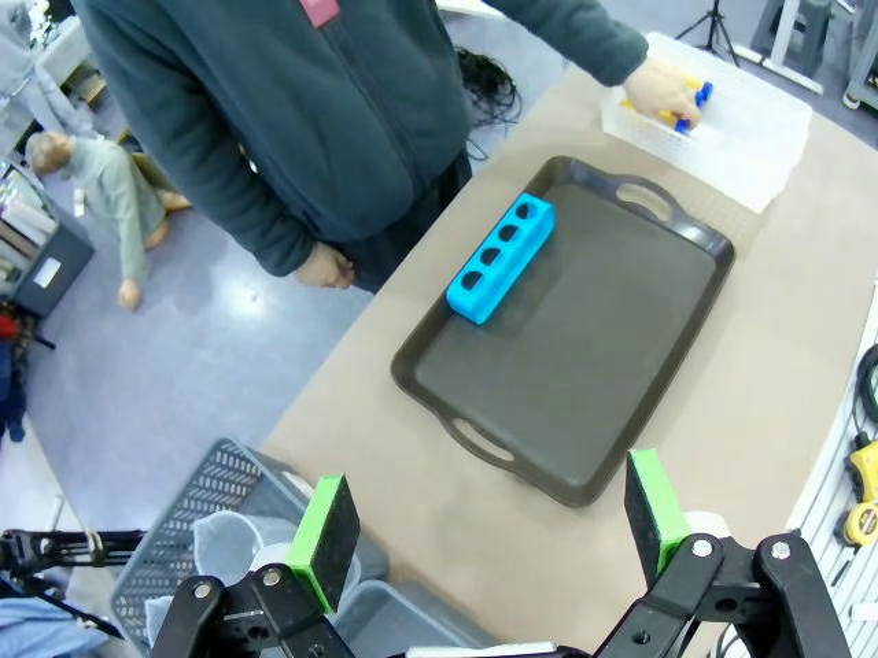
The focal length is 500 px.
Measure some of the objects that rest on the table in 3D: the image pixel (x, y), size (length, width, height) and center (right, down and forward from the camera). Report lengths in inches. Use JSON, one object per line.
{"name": "dark brown serving tray", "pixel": [553, 392], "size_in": [16.6, 11.3, 0.7], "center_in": [6.6, -1.0, 23.2]}

